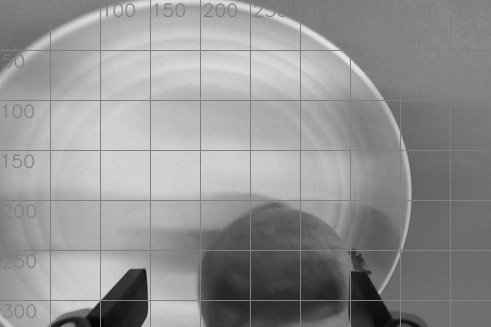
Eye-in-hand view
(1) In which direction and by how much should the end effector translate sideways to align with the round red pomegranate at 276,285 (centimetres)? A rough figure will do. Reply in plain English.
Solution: 1 centimetre to the right or so.
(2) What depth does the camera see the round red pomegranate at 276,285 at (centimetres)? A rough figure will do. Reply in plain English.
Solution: 14 centimetres from the camera.
